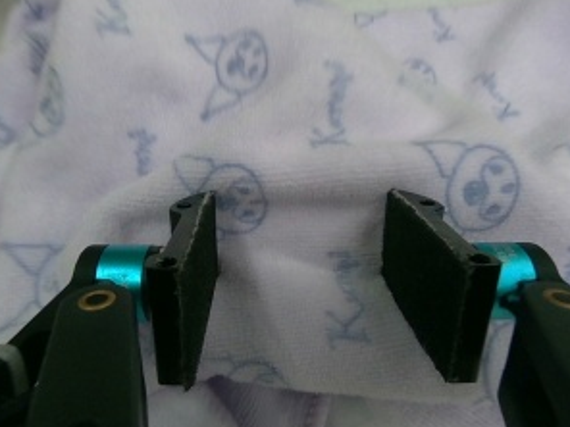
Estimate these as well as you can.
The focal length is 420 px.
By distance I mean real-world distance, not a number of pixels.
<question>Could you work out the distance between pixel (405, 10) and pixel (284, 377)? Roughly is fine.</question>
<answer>Just about 8 inches.</answer>
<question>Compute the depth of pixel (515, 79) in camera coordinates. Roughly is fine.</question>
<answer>Somewhere near 7 inches.</answer>
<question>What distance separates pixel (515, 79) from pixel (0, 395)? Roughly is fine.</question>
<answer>It comes to 8 inches.</answer>
